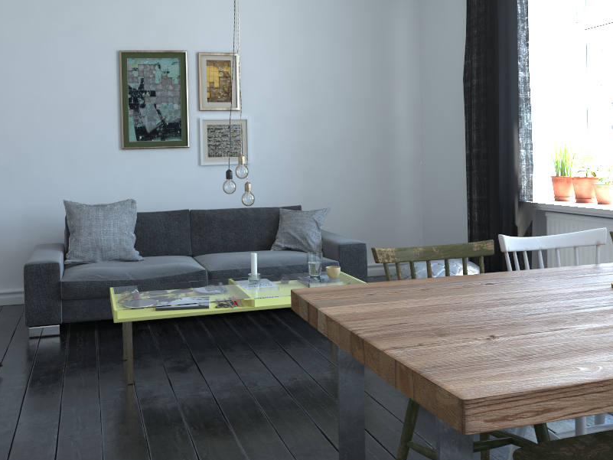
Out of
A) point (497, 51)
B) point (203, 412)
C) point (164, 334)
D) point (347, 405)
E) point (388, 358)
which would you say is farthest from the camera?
point (497, 51)

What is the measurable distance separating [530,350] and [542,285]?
74 cm

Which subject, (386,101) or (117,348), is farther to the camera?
(386,101)

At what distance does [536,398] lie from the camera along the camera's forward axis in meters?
1.22

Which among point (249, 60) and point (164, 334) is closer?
point (164, 334)

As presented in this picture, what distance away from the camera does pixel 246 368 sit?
368 cm

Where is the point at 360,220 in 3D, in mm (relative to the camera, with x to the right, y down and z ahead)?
(499, -95, 6225)

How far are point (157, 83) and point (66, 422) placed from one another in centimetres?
328

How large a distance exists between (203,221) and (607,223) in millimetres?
2916

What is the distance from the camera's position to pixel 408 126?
20.6 feet

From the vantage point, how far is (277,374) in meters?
3.58

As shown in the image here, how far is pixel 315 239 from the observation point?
17.3ft

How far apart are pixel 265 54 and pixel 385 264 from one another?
396cm

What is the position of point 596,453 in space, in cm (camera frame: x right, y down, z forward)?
(66, 51, 160)

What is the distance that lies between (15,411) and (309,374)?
1414mm

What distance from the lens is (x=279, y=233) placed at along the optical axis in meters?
5.44

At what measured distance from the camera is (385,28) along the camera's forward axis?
6116 mm

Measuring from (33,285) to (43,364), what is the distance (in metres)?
0.70

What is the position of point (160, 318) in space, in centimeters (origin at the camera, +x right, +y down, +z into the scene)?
(-73, 44, 339)

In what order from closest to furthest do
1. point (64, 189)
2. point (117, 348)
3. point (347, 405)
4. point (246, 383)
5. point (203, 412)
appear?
point (347, 405)
point (203, 412)
point (246, 383)
point (117, 348)
point (64, 189)

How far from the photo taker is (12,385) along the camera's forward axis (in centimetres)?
347

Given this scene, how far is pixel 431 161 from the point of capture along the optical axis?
20.3 ft

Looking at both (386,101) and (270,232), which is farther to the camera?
(386,101)
